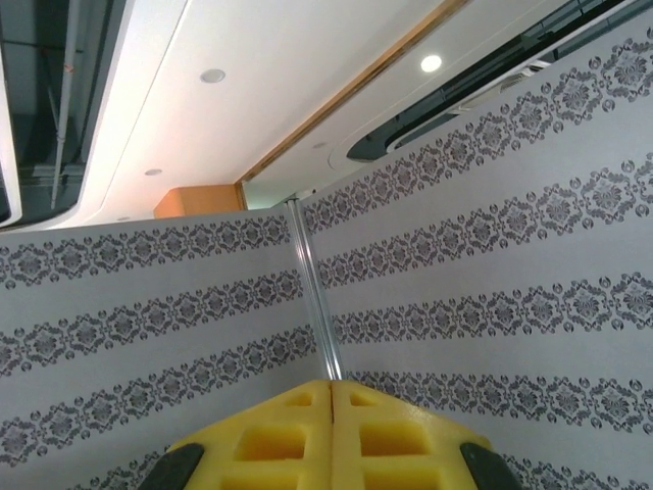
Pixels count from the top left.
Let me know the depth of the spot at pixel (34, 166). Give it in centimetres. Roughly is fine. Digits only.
327
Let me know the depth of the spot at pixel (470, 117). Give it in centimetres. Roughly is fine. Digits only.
63
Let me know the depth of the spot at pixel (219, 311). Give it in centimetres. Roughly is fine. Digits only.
84
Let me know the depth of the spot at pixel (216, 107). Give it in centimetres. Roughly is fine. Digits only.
258
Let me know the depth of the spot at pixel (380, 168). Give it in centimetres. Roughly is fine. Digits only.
78
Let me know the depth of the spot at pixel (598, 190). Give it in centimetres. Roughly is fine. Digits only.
51
